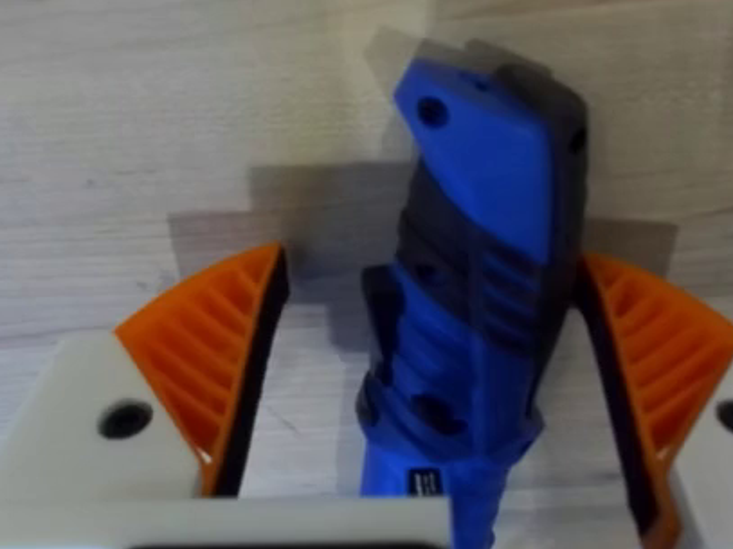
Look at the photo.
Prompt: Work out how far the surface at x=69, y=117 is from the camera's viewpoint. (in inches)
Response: 7.0

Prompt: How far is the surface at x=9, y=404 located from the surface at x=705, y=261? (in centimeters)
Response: 23.1

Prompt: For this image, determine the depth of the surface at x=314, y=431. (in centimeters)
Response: 23.4

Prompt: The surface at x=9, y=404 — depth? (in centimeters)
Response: 23.6

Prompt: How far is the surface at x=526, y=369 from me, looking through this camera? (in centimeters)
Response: 17.8

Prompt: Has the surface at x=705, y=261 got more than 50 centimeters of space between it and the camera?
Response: No.

